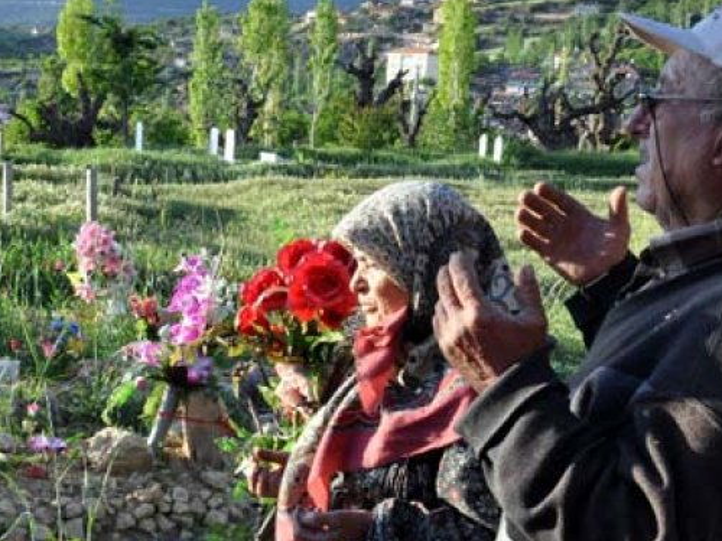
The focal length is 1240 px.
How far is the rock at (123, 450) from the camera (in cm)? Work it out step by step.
Endpoints: (85, 451), (152, 451)
Actual size ≈ 26.6 cm
Apparent size = 152 − 85 = 67 px
Distance = focal length × actual size / apparent size = 1240 × 26.6 / 67 = 492.3 cm
